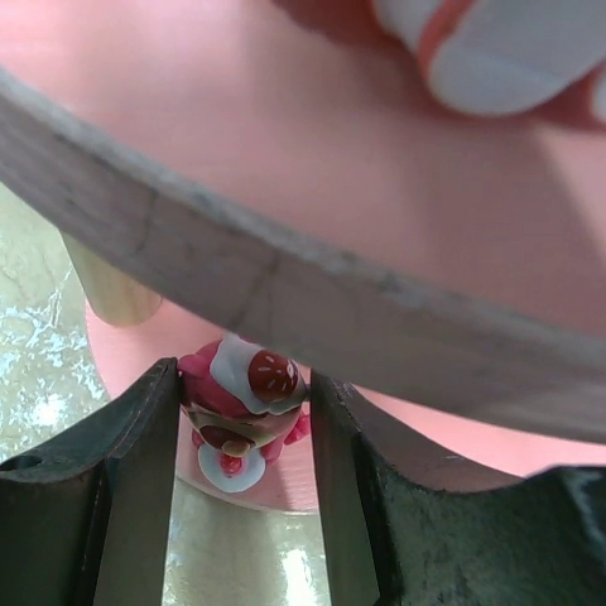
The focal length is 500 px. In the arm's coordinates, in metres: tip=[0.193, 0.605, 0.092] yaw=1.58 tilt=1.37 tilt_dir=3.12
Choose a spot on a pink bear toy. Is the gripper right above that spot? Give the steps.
Pink bear toy: at (244, 390)
Spot straight below the gripper: (245, 370)
Gap right in the image ≈ -0.002 m
Gap up in the image ≈ -0.012 m
Image right, in the arm's axes = (cos(yaw), sin(yaw)) = (cos(1.58), sin(1.58)) = (-0.009, 1.000)
Image up, in the arm's axes = (-sin(yaw), cos(yaw)) = (-1.000, -0.009)
Move = gap right * image right + gap up * image up = -0.002 * (-0.009, 1.000) + (-0.012) * (-1.000, -0.009) = (0.012, -0.002) m
New position = tip + move = (0.193, 0.605) + (0.012, -0.002) = (0.205, 0.603) m
Distance to move = sqrt(0.012^2 + (-0.002)^2) = 0.012 m
Lined up (within 0.02 m)? 0.012 < 0.02, so yes
